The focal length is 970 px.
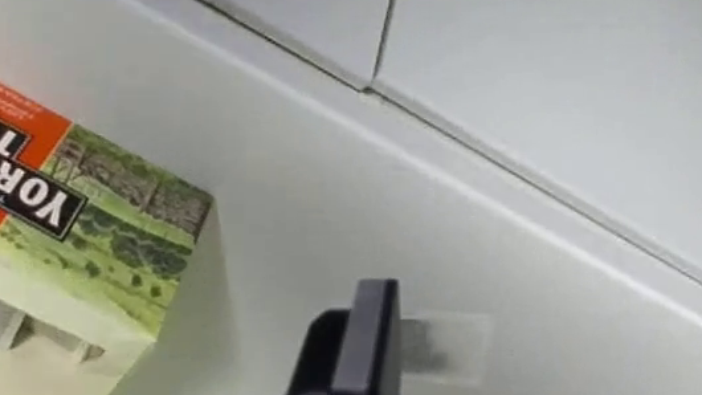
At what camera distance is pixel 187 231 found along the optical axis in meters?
0.556

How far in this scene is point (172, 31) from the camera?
0.523m

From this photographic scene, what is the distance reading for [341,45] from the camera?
609mm

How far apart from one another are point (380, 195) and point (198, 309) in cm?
15.3

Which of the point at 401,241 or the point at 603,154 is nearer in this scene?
the point at 401,241

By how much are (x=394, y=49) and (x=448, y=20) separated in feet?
0.332

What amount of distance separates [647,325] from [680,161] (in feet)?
0.748

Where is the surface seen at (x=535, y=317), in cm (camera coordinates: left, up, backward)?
(-12.0, -7.8, -61.7)

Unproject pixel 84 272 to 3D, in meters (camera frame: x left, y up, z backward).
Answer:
(0.128, -0.037, -0.494)

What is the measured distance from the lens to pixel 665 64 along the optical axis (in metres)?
0.954

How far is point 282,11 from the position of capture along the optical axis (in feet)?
1.967

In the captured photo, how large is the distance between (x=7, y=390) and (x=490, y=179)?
0.301 metres

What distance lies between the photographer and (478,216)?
1.877 ft

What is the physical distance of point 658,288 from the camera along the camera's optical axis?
60.7cm

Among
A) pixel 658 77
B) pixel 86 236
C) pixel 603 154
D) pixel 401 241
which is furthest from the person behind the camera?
pixel 658 77

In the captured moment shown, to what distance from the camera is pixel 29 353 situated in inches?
23.36

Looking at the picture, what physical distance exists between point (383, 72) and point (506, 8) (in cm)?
24.5

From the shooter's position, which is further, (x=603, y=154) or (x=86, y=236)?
(x=603, y=154)

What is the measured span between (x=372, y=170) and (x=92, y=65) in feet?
0.525

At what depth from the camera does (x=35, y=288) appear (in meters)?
0.475

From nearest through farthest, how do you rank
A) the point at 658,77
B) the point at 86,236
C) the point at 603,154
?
1. the point at 86,236
2. the point at 603,154
3. the point at 658,77

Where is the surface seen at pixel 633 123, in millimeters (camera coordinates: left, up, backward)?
(-236, 62, -789)

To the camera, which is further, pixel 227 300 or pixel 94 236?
pixel 227 300
